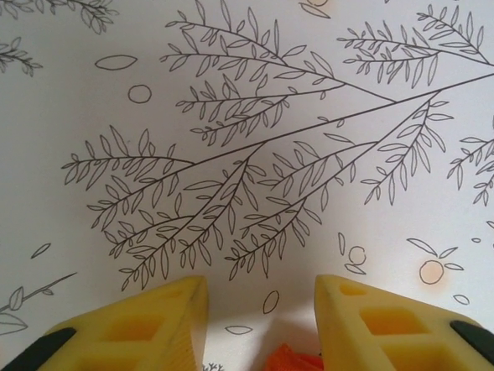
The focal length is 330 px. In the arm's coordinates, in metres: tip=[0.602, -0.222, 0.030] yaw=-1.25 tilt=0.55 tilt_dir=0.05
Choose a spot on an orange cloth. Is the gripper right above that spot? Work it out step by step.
Orange cloth: at (283, 358)
Spot straight below the gripper: (260, 285)
Offset right in the image ≈ 0.008 m
Offset up in the image ≈ -0.021 m
Image right, in the arm's axes = (cos(yaw), sin(yaw)) = (cos(-1.25), sin(-1.25)) = (0.315, -0.949)
Image up, in the arm's axes = (-sin(yaw), cos(yaw)) = (0.949, 0.315)
Move = offset right × image right + offset up × image up = 0.008 × (0.315, -0.949) + (-0.021) × (0.949, 0.315) = (-0.017, -0.014) m
Goal = tip + move = (0.602, -0.222) + (-0.017, -0.014) = (0.585, -0.236) m
Length of the move = √((-0.017)² + (-0.014)²) = 0.022 m
Lined up (within 0.02 m)? 0.022 ≥ 0.02, so no
